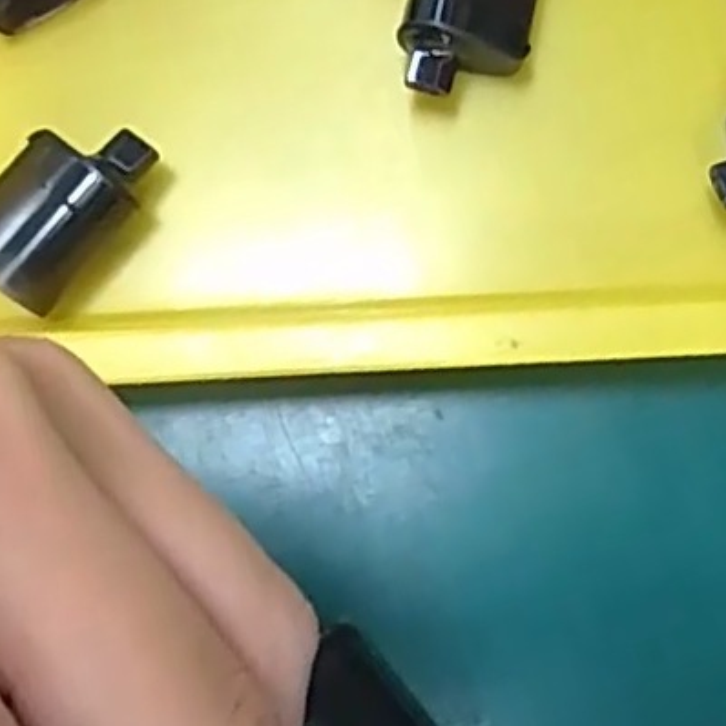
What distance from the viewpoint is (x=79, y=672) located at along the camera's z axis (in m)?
0.110

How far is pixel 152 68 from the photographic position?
0.324m

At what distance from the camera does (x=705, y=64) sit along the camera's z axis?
30.8 centimetres

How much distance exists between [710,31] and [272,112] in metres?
0.140

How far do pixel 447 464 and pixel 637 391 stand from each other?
0.058 metres

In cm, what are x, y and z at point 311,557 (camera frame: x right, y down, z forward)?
(-1.3, 5.1, 29.5)

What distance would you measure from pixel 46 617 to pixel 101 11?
259mm

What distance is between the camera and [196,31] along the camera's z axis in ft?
1.062

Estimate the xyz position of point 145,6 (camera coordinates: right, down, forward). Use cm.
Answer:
(-6.9, -11.3, 32.5)

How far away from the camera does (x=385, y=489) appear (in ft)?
0.977

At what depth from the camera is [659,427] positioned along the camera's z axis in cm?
29.8

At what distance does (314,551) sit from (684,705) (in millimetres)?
109

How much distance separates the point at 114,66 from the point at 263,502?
143 mm

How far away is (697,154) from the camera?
0.994 feet

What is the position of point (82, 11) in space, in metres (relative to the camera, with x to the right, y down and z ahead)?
(-0.088, -0.110, 0.324)

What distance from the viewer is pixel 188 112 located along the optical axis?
32.2 cm

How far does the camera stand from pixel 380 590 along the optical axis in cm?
29.7
